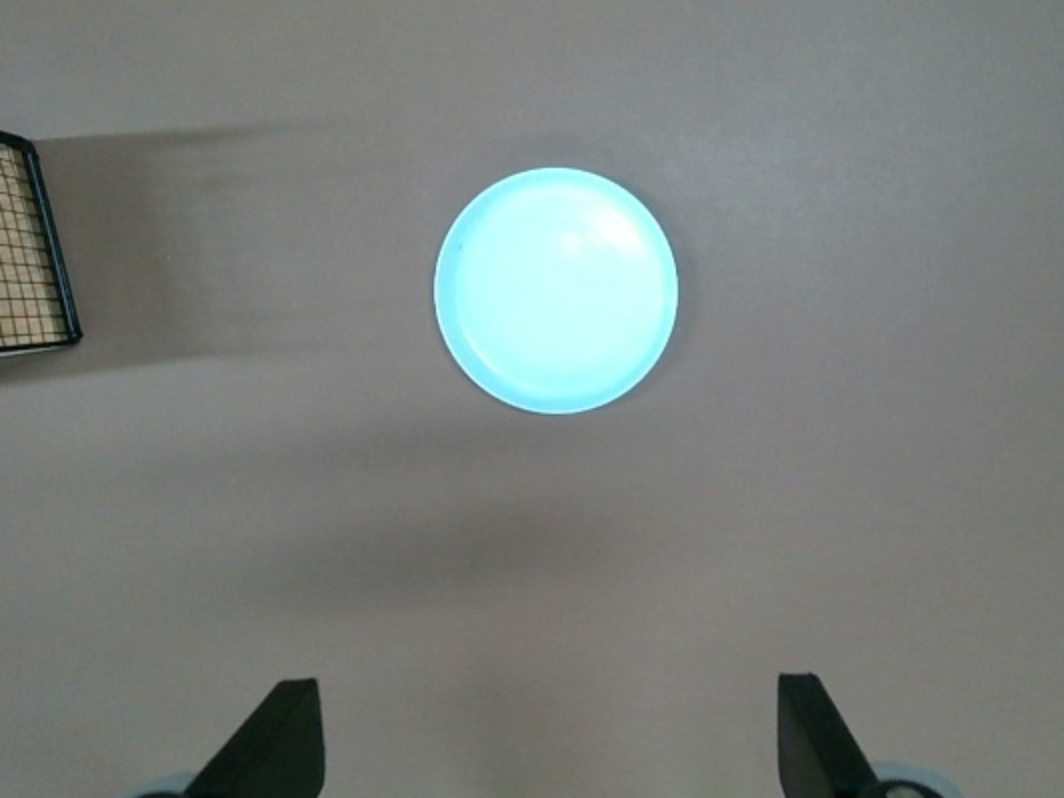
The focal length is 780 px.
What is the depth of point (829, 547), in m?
0.630
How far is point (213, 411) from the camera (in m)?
0.620
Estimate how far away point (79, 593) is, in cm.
64.7
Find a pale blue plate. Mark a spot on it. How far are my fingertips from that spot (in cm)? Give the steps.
Where the fingertips would meet: at (550, 691), depth ≈ 16.4 cm
Pale blue plate: at (553, 267), depth ≈ 59.7 cm
Forward = object depth - fingertip depth = 59.7 - 16.4 = 43.3 cm
Right of the fingertips ≈ -2.6 cm
Down from the fingertips ≈ -16.9 cm
Distance = √(forward² + right² + down²) = √(43.3² + (-2.6)² + (-16.9)²) = 46.6 cm
